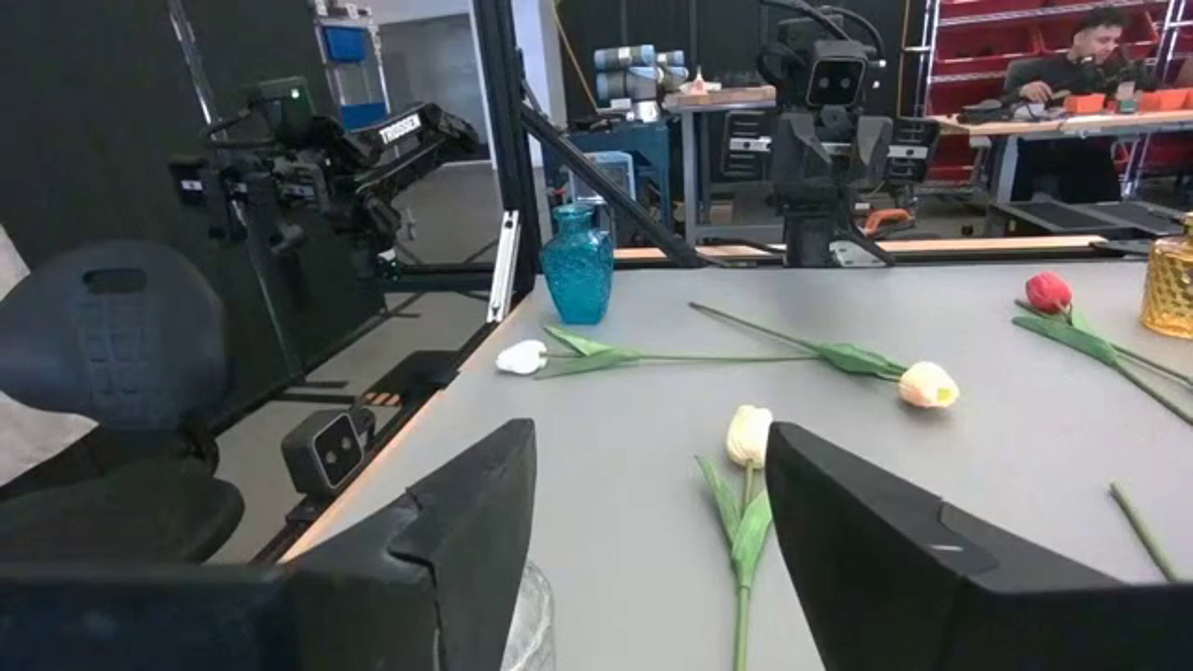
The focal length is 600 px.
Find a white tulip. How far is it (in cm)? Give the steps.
Pixel: (748, 435)
Opposite edges: (741, 464), (753, 407)
Size in pixels = sqrt((753 - 741)^2 + (464 - 407)^2) = 58 px
Actual size: about 4.1 cm
Depth = focal length * actual size / size in pixels = 600 * 4.1 / 58 = 42.4 cm
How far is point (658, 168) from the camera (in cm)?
278.1
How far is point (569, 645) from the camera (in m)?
0.29
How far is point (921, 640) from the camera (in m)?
0.06
